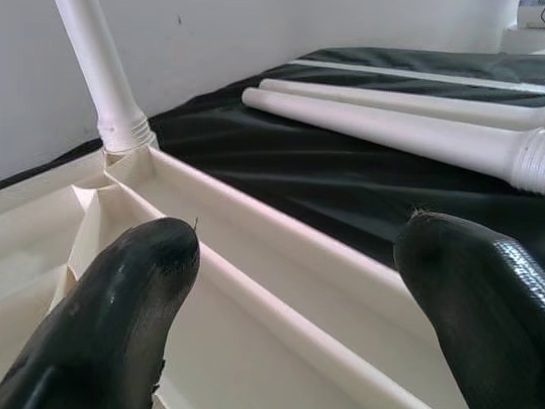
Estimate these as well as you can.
Pick the farther one: the spot at (347, 255) or the spot at (39, 188). Reply in plain English.
The spot at (39, 188), it's more distant.
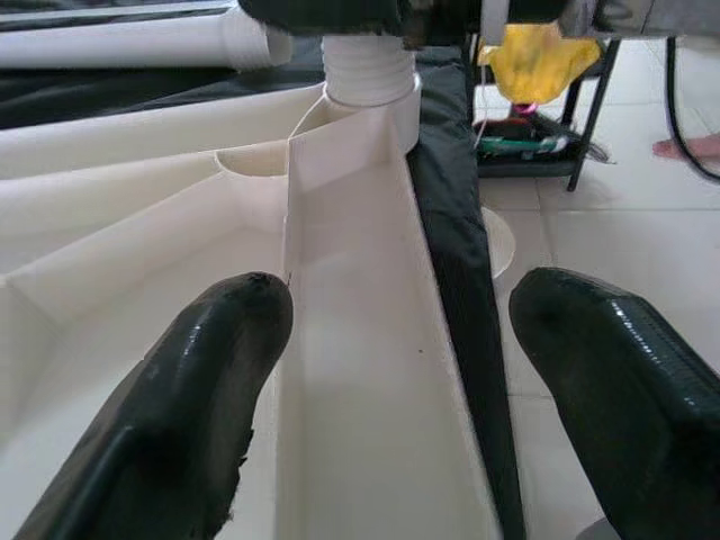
Pick the farther one: the spot at (60, 417) or the spot at (57, 174). Reply in plain English.
The spot at (57, 174), it's more distant.
